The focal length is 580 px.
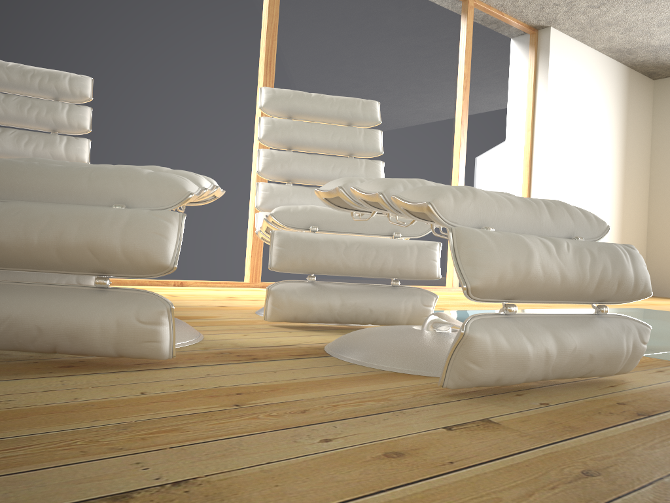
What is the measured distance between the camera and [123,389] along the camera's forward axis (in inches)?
36.6

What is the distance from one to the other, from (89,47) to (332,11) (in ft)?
5.49

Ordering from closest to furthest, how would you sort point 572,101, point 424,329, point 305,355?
1. point 305,355
2. point 424,329
3. point 572,101

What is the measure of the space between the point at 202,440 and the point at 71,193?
0.70 m

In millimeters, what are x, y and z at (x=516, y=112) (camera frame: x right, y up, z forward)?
(1649, 1099, 5269)

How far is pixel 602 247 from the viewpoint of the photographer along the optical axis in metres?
1.19

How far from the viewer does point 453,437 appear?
2.58 ft

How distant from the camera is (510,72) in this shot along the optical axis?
5.21 meters

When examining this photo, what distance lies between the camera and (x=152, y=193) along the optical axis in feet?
3.92

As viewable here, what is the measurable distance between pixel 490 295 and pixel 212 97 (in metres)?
2.74

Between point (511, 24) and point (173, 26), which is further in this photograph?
point (511, 24)

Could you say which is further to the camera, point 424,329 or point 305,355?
point 424,329

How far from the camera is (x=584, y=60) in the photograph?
5.69 metres

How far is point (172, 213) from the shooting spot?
1.12 meters

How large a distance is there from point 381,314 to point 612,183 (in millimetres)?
5078

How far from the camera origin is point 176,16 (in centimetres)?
328

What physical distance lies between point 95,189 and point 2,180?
186mm

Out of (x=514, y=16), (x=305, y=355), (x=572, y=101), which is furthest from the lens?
(x=572, y=101)

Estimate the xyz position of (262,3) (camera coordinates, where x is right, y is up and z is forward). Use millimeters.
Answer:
(-452, 1439, 3625)

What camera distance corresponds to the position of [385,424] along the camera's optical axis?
83 cm

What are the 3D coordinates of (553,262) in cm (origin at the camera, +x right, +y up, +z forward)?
(41, -5, 108)

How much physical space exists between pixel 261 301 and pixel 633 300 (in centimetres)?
172

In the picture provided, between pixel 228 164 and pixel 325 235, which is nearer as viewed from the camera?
pixel 325 235
